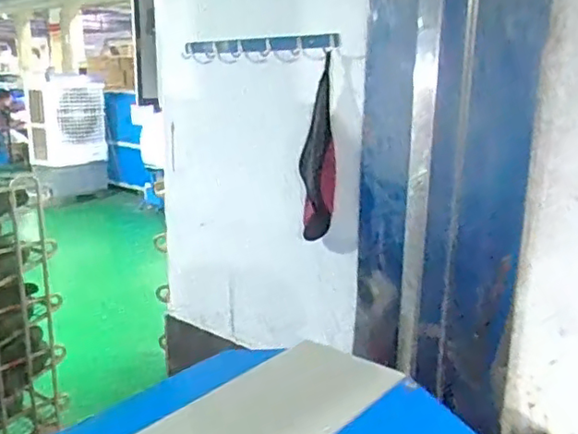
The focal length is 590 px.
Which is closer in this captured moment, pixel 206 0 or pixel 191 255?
pixel 206 0

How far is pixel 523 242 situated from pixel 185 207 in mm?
860

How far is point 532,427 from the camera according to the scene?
0.987 metres

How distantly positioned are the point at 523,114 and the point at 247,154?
644mm

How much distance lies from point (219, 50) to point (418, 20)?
0.515m

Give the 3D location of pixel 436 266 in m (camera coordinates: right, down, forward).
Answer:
(0.269, 0.090, 1.070)

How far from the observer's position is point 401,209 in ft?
3.548

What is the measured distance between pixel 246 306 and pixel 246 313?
19 mm

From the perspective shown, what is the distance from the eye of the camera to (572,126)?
0.877 m

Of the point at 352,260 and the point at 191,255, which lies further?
the point at 191,255

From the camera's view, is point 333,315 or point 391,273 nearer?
point 391,273

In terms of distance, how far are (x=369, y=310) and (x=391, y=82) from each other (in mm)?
450

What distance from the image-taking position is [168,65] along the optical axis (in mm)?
1478

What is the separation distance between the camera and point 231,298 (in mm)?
1453

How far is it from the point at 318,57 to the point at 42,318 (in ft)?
5.394

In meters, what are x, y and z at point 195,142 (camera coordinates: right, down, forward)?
(-0.233, -0.185, 1.459)

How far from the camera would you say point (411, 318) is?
1118 millimetres

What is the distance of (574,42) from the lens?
841 millimetres

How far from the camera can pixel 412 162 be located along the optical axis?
3.470ft

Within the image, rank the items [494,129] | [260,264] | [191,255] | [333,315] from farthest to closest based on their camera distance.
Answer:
1. [191,255]
2. [260,264]
3. [333,315]
4. [494,129]

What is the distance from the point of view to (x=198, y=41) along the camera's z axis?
1.387 m

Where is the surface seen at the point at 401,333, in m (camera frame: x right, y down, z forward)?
(0.218, 0.227, 1.139)

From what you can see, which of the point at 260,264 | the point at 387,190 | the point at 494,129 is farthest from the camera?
the point at 260,264
